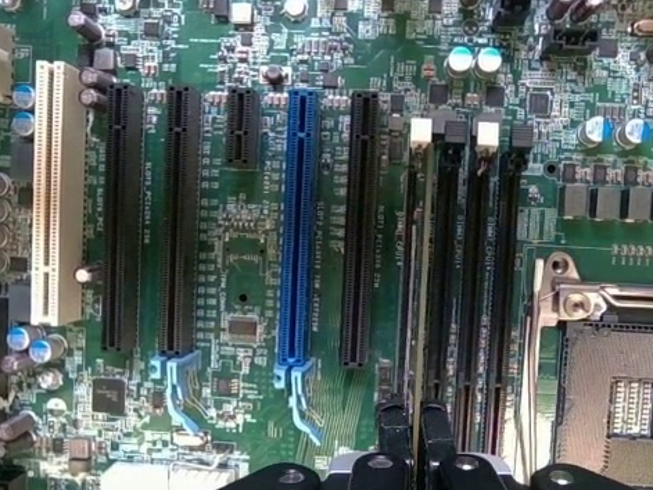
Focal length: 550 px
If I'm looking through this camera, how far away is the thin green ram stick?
18.3 centimeters
